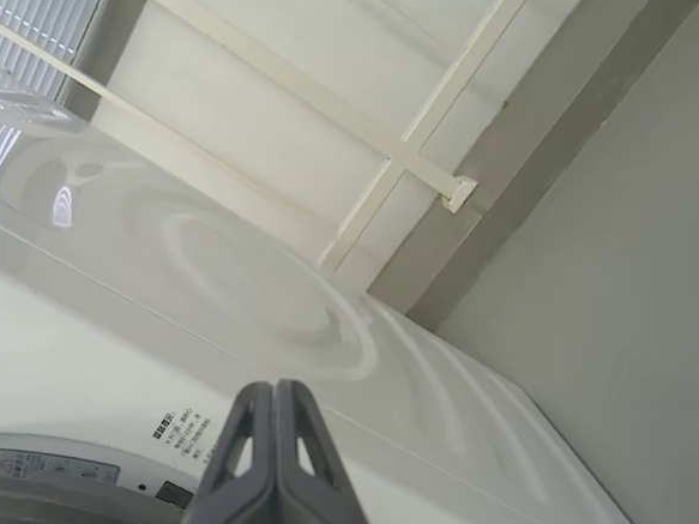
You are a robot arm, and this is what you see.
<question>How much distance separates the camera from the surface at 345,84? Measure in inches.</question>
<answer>42.5 inches.</answer>
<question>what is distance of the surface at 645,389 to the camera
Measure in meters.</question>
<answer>0.707 meters.</answer>
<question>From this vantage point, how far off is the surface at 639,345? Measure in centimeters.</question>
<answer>75.1 centimeters.</answer>
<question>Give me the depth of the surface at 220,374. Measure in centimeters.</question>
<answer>32.9 centimeters.</answer>
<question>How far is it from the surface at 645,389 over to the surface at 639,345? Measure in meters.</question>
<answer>0.062 meters.</answer>
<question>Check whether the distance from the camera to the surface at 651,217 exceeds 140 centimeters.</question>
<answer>No.</answer>
